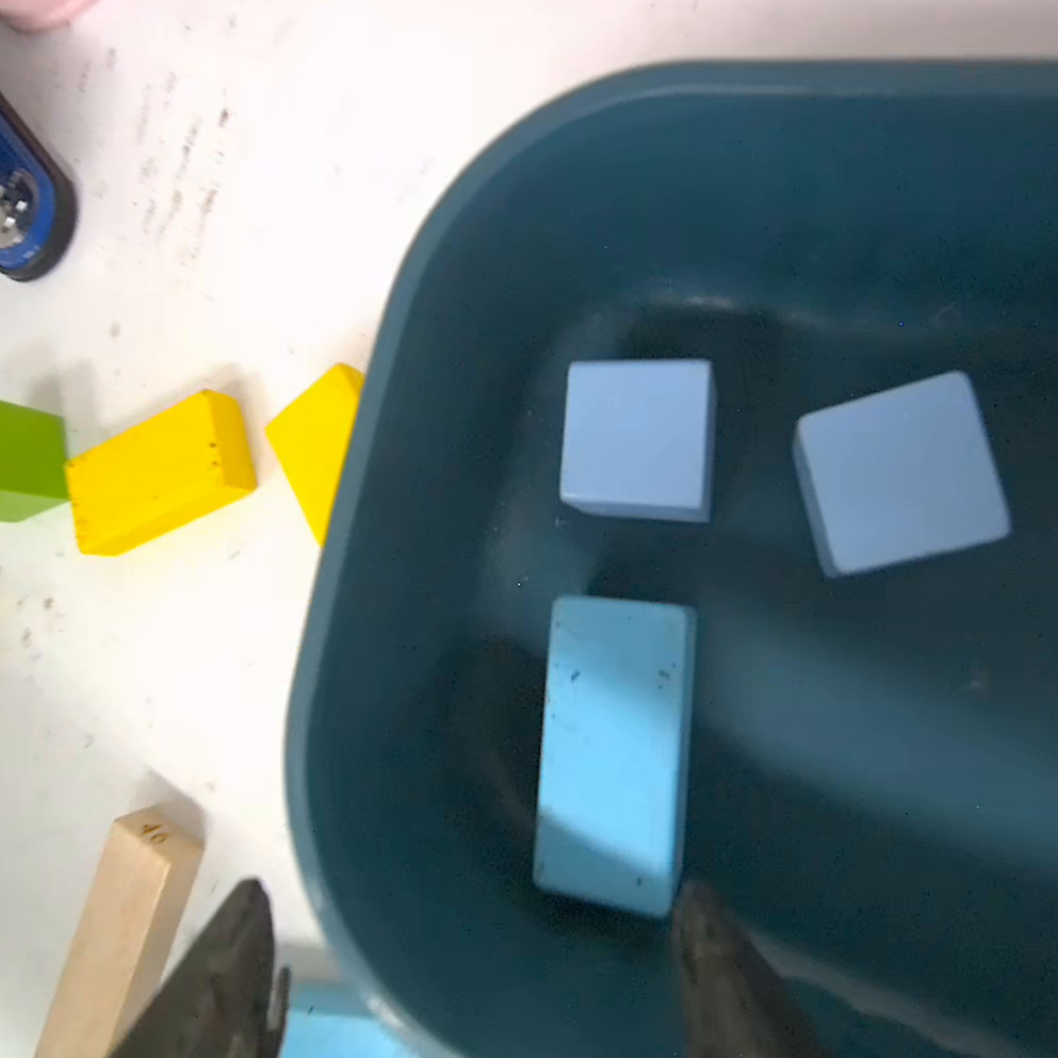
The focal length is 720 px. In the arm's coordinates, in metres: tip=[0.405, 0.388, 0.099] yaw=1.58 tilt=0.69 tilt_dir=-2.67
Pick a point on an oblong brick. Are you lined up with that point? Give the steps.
Oblong brick: pixel (616, 754)
Spot straight below the gripper: (582, 820)
Error right in the image ≈ 0.007 m
Error up in the image ≈ 0.013 m
Image right, in the arm's axes = (cos(yaw), sin(yaw)) = (cos(1.58), sin(1.58)) = (-0.009, 1.000)
Image up, in the arm's axes = (-sin(yaw), cos(yaw)) = (-1.000, -0.009)
Move = error right × image right + error up × image up = 0.007 × (-0.009, 1.000) + 0.013 × (-1.000, -0.009) = (-0.013, 0.007) m
Goal = tip + move = (0.405, 0.388) + (-0.013, 0.007) = (0.392, 0.395) m
Length of the move = √((-0.013)² + 0.007²) = 0.015 m
Lined up (within 0.02 m)? 0.015 < 0.02, so yes
